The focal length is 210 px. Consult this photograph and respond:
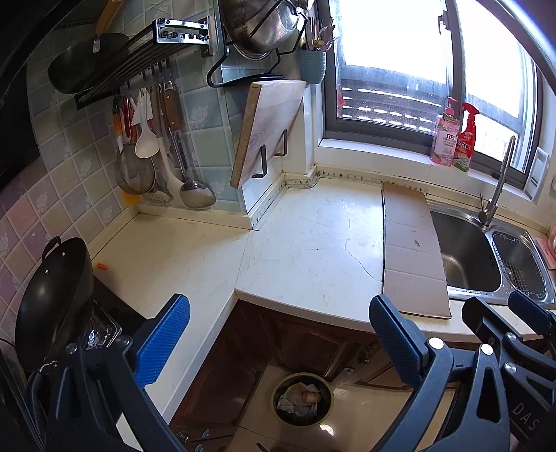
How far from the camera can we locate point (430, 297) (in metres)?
0.34

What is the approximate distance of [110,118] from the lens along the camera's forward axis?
47.1 centimetres

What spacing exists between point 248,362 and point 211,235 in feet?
1.52

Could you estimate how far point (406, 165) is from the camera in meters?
0.63

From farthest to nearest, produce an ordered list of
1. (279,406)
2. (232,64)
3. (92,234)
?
(279,406)
(92,234)
(232,64)

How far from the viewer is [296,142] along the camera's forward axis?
2.083 ft

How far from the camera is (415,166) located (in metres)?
0.61

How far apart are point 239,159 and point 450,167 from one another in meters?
0.74

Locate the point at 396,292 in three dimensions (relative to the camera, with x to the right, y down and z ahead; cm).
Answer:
(23.8, 11.2, 36.5)

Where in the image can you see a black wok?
(52, 299)

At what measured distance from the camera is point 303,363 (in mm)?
675

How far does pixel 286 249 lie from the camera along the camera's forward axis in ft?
1.63

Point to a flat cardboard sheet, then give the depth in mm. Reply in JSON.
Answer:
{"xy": [414, 250], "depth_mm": 438}

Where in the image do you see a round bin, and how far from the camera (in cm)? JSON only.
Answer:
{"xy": [302, 398], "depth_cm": 67.8}

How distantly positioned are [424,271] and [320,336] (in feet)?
0.92

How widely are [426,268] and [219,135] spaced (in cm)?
55.1

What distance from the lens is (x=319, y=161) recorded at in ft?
2.46

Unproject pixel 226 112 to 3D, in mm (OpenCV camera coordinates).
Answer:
(-102, -254, 381)

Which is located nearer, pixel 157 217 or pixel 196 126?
pixel 196 126

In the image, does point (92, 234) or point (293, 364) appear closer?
point (92, 234)
